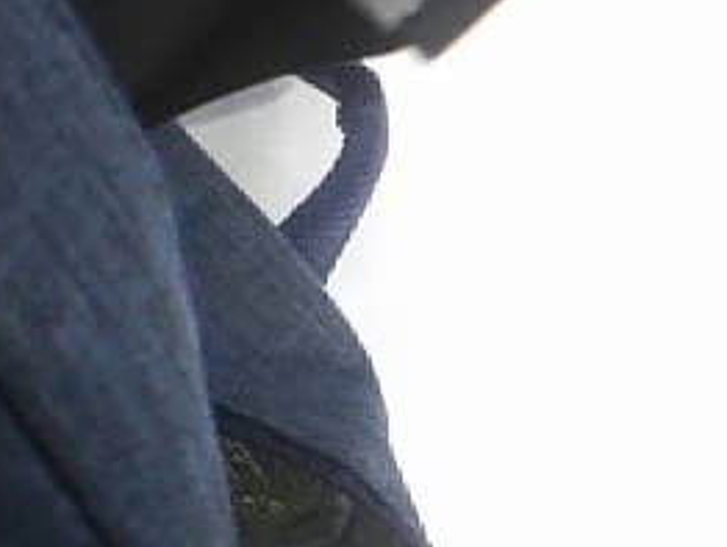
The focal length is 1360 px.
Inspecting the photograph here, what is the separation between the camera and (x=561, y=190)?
1.192ft

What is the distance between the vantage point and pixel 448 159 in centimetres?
34.7

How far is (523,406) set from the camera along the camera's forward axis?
36.2cm

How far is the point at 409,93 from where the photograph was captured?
1.120 feet

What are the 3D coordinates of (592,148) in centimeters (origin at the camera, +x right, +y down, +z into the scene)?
(5.8, -3.2, 36.7)

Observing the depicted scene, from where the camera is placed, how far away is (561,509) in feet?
1.214

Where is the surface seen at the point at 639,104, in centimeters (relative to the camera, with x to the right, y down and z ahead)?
(7.1, -4.4, 37.3)

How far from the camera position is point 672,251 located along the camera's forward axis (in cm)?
38.1

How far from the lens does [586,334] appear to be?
0.370 m

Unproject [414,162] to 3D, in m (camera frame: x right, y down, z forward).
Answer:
(0.012, -0.027, 0.343)

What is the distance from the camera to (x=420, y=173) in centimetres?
34.4

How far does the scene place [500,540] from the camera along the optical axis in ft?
1.187
